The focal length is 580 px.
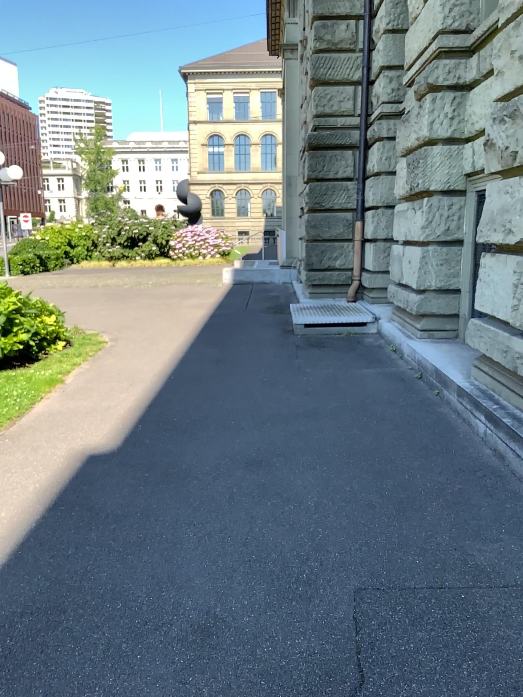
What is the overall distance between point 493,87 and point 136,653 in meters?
4.17

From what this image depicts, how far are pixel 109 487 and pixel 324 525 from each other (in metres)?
1.28

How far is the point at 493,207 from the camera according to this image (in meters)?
4.22

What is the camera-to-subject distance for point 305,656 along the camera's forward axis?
206 centimetres

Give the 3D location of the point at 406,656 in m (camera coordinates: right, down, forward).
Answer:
(0.51, 1.11, 2.05)

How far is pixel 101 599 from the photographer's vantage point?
7.74 ft

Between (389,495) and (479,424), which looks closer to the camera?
(389,495)

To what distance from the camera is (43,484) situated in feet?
11.1

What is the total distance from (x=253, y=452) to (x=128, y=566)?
1.38 meters

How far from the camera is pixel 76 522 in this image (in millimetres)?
2957

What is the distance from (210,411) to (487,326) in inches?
87.2

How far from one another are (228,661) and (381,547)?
3.13ft

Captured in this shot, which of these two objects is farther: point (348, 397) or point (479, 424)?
point (348, 397)

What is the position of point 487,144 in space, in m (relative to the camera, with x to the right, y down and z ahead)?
(1.65, -1.42, 4.22)

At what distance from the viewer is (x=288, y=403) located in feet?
15.6

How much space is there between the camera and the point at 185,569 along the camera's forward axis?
101 inches

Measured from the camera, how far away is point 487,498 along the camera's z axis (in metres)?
3.12

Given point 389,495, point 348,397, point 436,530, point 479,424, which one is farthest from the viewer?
point 348,397

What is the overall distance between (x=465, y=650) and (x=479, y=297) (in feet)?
9.93

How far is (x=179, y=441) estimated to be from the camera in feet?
13.2

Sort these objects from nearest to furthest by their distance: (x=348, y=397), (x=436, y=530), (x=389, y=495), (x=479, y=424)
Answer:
1. (x=436, y=530)
2. (x=389, y=495)
3. (x=479, y=424)
4. (x=348, y=397)

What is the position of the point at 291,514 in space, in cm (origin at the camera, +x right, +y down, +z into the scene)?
(16, 90, 301)

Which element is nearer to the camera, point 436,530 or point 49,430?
point 436,530
